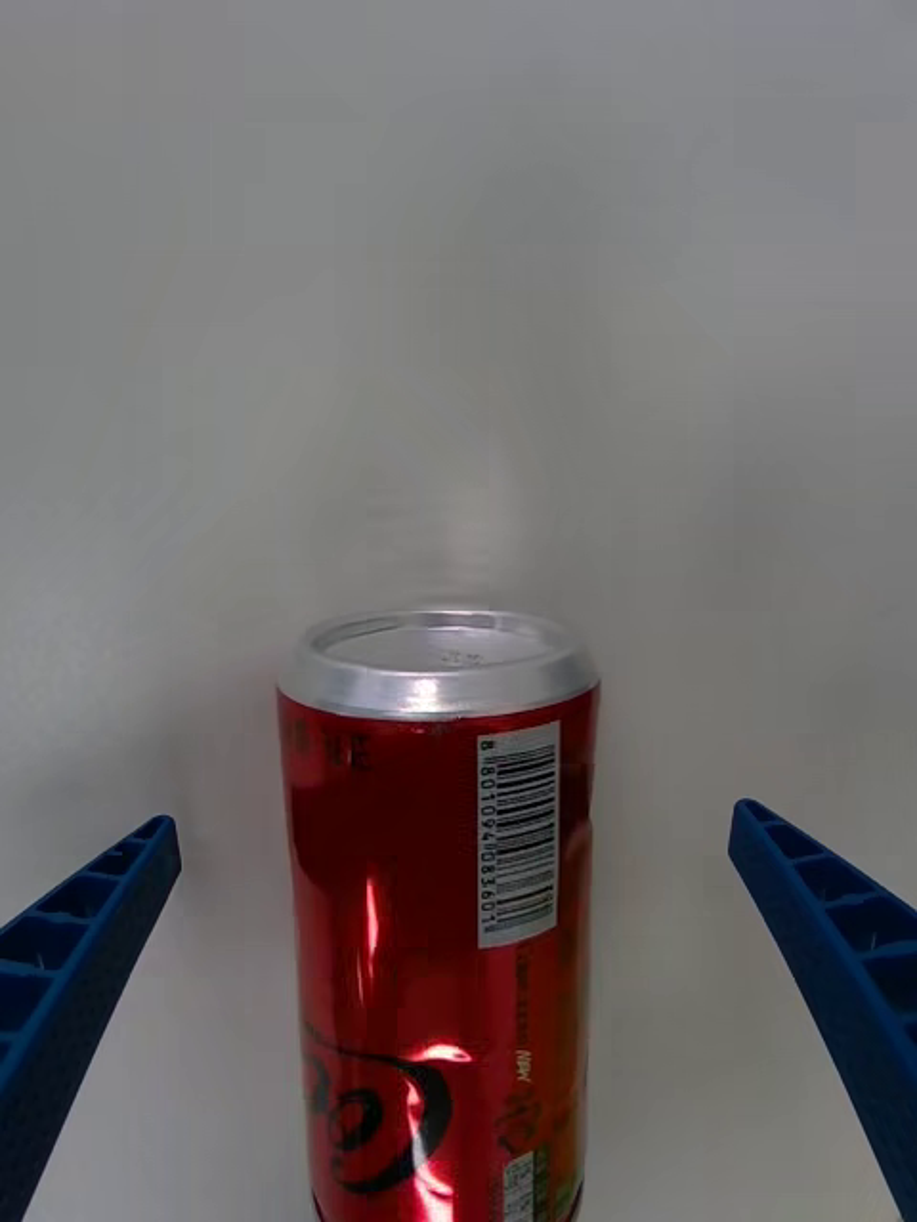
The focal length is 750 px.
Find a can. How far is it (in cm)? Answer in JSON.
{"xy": [438, 812], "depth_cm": 10.1}
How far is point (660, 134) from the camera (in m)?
0.142
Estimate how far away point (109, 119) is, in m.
0.121
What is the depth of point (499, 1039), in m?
0.109
